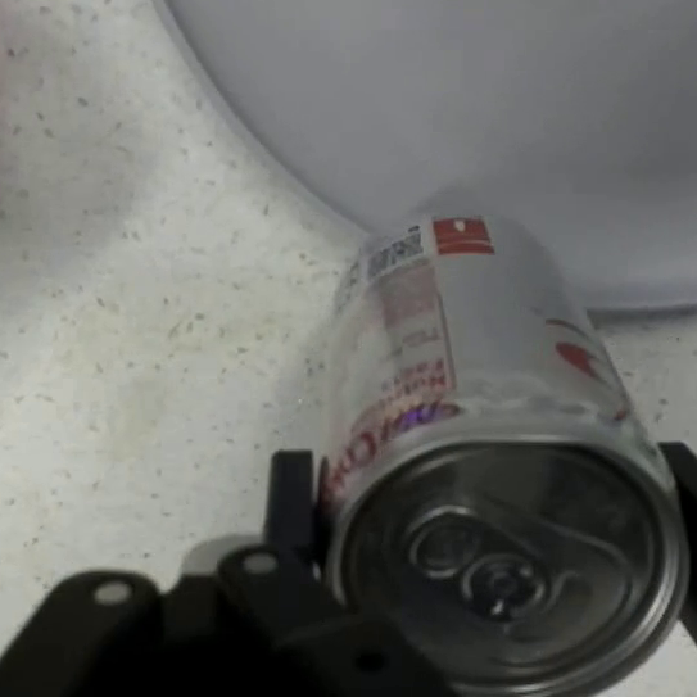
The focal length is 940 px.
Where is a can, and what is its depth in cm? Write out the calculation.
Position in the image: (501, 507)
Edge pixels: (328, 550), (625, 391)
Apparent size = sqrt((625 - 328)^2 + (550 - 391)^2) = 337 px
True size: about 5.4 cm
Distance = focal length * true size / apparent size = 940 * 5.4 / 337 = 15.1 cm
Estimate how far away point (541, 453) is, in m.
0.14
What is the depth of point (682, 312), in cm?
28.0
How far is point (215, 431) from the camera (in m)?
0.31
